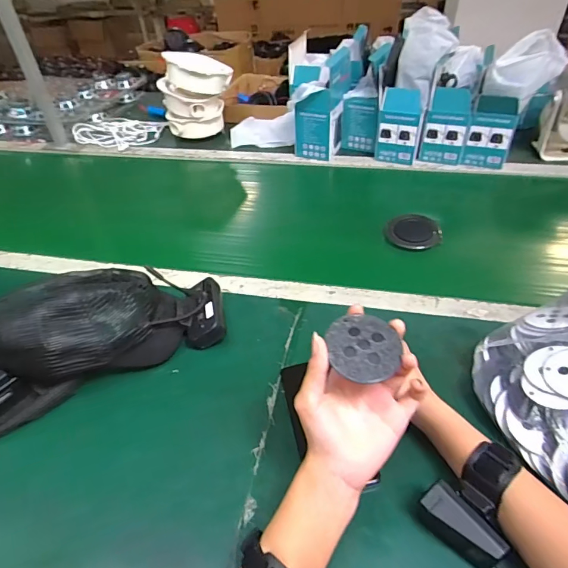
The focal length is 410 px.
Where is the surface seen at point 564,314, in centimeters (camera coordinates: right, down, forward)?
(33.9, 3.6, 49.1)

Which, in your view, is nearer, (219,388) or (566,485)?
(566,485)

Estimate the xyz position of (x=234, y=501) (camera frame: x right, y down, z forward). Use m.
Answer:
(-0.049, 0.215, 0.402)

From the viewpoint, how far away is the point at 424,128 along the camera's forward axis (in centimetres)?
85.4

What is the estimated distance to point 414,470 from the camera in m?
0.404

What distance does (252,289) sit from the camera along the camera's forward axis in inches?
24.60

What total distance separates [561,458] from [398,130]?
68.1 centimetres

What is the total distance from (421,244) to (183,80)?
643 millimetres

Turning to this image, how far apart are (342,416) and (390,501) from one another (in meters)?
0.121

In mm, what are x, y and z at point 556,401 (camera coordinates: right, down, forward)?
(269, 116, 401)

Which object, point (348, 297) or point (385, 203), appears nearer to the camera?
point (348, 297)

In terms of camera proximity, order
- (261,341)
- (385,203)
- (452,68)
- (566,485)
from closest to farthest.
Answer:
(566,485)
(261,341)
(452,68)
(385,203)

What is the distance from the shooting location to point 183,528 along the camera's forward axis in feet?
1.284

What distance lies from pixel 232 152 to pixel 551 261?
726 millimetres

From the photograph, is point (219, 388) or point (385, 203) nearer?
point (219, 388)

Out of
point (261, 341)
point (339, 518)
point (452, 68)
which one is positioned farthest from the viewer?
point (452, 68)

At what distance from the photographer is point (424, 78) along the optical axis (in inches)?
31.56

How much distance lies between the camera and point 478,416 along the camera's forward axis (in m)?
0.445

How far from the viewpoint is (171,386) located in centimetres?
50.1

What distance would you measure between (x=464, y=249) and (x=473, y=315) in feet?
1.350

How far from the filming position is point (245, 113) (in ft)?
3.697

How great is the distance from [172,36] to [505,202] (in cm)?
191.7

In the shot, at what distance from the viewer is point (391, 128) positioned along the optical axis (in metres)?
0.858
